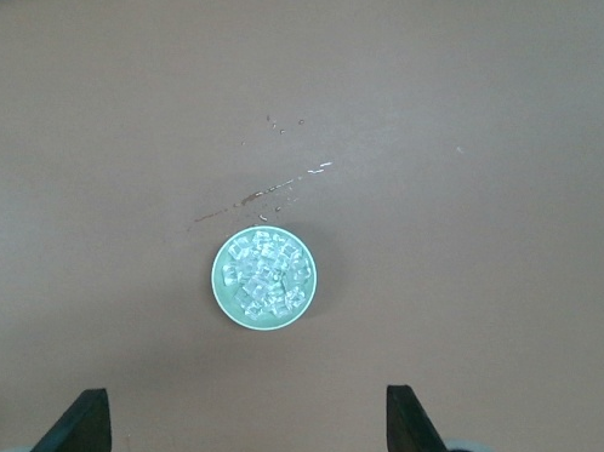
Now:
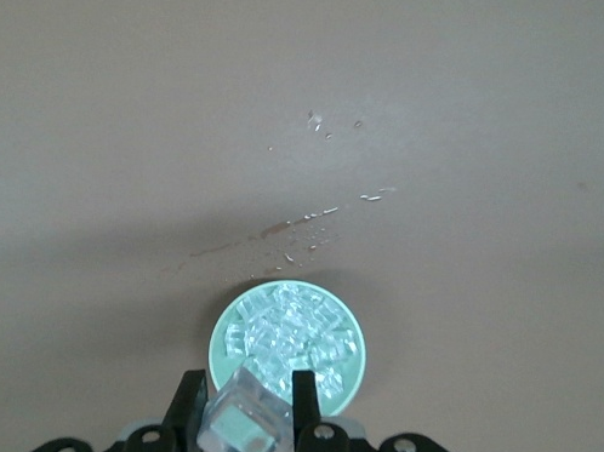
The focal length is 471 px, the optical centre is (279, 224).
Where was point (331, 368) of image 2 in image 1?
[296, 287]
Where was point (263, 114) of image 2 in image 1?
[237, 120]
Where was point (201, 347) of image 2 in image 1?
[207, 284]
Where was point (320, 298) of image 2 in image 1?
[285, 239]
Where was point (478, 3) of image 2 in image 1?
[374, 34]
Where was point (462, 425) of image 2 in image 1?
[396, 327]
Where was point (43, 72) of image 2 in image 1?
[87, 105]
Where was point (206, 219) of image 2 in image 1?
[204, 195]
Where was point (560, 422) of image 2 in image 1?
[466, 319]
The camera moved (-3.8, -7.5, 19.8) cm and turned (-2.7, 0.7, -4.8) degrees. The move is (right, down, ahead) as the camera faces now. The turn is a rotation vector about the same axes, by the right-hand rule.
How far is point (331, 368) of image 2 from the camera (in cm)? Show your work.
In image 1: (296, 287)
Lens distortion: small
Without the rotation = (296, 287) rotated by (2.7, -0.7, 4.8) degrees = (286, 265)
Parallax in y = 265 - 368 = -103 px
Pixels from centre = 265 - 224 = 41 px
Depth = (focal length · move down - pixels from centre · move ahead) / parallax = (471 · (-7.5) - 41 · 19.8) / (-103) = (-3532.5 - 811.8) / (-103) = -4344.3 / (-103) = 42.2 cm
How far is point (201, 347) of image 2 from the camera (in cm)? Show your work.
In image 1: (207, 284)
Lens distortion: small
Without the rotation = (207, 284) rotated by (2.7, -0.7, 4.8) degrees = (198, 255)
Parallax in y = 255 - 347 = -92 px
Pixels from centre = 255 - 224 = 31 px
Depth = (focal length · move down - pixels from centre · move ahead) / parallax = (471 · (-7.5) - 31 · 19.8) / (-92) = (-3532.5 - 613.8) / (-92) = -4146.3 / (-92) = 45.1 cm
